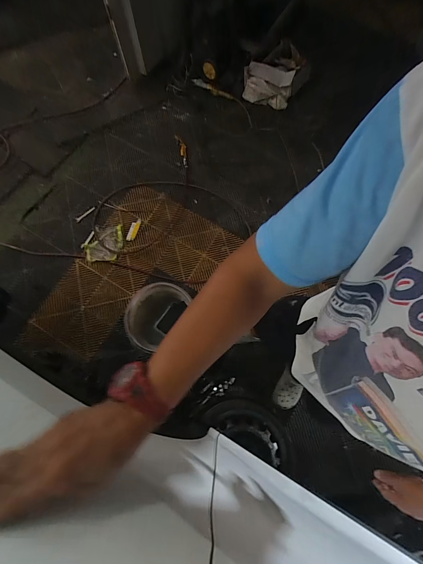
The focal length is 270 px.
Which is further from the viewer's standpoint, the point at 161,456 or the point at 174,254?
the point at 174,254

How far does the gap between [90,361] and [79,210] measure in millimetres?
878

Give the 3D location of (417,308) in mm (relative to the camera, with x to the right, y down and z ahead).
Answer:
(169, 21, 224)

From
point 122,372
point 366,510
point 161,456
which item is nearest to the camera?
point 122,372

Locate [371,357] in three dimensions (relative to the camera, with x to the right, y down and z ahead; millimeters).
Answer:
(180, 85, 307)

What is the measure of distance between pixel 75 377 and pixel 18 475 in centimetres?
78.4

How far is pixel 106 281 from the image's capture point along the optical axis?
1485 mm

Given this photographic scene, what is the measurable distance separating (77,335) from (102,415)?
1.239 metres

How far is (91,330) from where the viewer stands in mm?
1423

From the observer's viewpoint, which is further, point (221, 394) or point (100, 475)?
point (221, 394)

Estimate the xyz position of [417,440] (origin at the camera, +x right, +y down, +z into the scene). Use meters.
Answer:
(0.224, 0.171, 0.295)

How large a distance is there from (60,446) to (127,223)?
1413 millimetres

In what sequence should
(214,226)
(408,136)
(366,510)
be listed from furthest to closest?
1. (214,226)
2. (366,510)
3. (408,136)

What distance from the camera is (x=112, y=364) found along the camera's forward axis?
140.2 cm

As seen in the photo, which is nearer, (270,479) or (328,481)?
(270,479)

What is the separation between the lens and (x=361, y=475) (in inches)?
46.84

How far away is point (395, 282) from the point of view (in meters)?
0.245

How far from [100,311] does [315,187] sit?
1390mm

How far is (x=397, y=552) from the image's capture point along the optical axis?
0.776 meters

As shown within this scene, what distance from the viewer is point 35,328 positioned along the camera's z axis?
1.386 metres

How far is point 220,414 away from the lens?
3.532 feet

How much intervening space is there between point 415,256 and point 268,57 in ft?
7.152

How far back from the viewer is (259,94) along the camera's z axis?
1.740 m
